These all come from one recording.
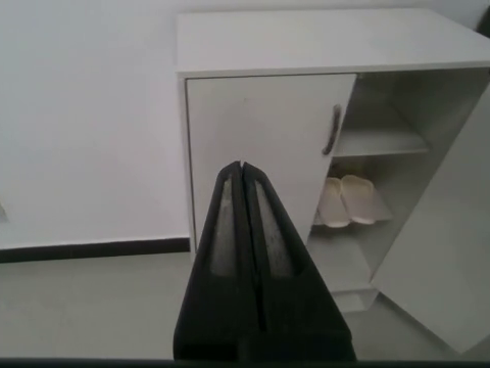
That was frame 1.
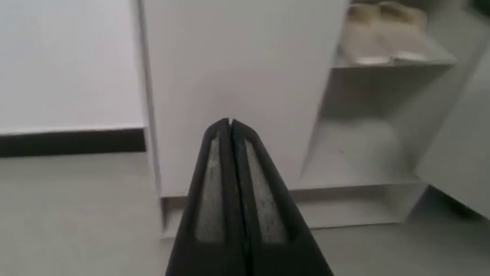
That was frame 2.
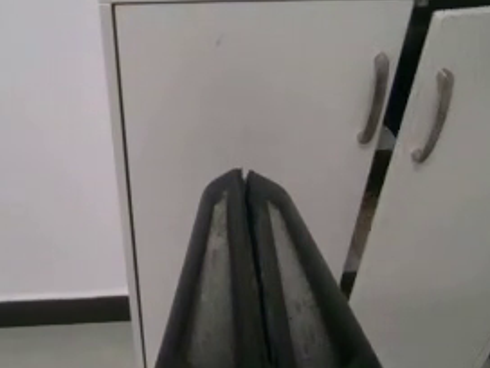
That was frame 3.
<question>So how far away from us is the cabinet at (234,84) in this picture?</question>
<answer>about 47.8 cm</answer>
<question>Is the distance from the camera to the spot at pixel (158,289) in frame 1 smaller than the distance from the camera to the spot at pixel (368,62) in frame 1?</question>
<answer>no</answer>
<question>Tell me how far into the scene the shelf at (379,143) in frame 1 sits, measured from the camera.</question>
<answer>about 67.6 cm</answer>
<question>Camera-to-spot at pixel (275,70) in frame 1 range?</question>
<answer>about 42.9 cm</answer>
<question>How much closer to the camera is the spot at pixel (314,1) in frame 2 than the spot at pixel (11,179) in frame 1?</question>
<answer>38.0 cm</answer>
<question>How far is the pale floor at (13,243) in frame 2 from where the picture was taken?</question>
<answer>about 62.6 cm</answer>
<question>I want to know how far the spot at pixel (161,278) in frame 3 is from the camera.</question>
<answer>about 61.0 cm</answer>
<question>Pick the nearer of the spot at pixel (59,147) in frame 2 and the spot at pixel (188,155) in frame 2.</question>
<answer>the spot at pixel (188,155) in frame 2</answer>
